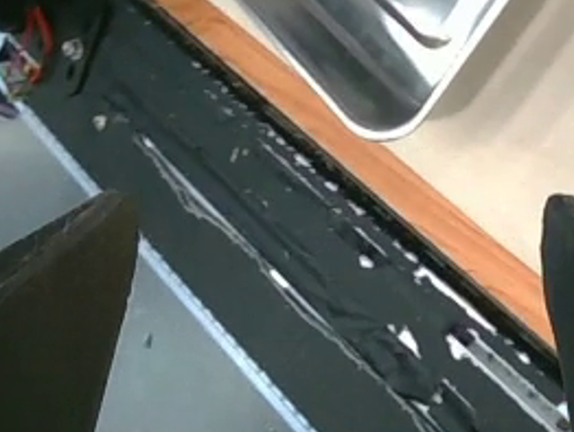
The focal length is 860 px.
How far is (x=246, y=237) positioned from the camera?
1.591 ft

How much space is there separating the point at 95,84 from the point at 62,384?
465mm

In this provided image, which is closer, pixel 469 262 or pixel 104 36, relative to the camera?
pixel 469 262

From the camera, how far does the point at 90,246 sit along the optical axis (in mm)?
132

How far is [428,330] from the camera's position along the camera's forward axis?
41.0 cm

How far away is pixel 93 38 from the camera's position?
0.555 meters

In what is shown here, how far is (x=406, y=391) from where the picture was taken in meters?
0.421

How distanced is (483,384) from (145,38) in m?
0.290

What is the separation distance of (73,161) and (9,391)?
502mm

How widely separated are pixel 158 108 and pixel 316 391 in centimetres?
19.3

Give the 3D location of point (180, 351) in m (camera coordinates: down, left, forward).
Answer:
(0.080, 0.062, 0.536)

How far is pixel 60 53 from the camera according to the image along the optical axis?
58.2cm

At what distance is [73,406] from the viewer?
0.127 m

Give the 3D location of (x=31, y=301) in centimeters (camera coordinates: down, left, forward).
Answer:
(1.0, 3.1, 11.0)

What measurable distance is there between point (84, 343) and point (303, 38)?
288 mm

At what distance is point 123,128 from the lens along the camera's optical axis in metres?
0.549

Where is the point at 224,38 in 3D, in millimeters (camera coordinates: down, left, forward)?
(-101, 35, 480)

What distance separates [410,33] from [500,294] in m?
0.126

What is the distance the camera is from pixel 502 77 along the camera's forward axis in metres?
0.360
